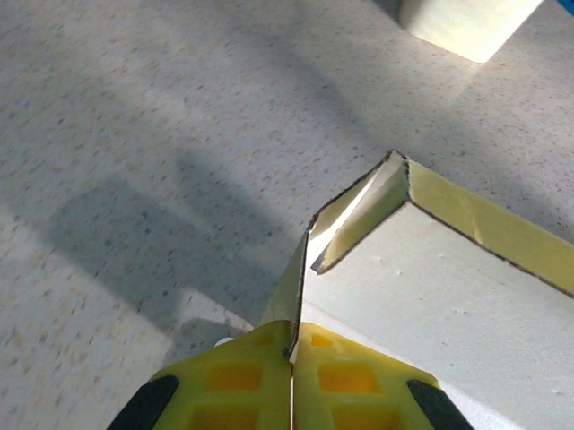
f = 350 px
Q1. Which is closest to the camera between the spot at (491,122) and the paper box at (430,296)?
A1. the paper box at (430,296)

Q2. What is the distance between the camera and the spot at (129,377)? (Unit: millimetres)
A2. approximately 174 mm

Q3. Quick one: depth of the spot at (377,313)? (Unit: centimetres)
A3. approximately 9.9 cm

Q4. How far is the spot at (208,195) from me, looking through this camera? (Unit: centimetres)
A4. approximately 23.4 cm

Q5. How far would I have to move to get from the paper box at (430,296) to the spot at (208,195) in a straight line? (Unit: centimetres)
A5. approximately 17.6 cm

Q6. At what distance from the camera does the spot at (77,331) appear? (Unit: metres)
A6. approximately 0.178 m

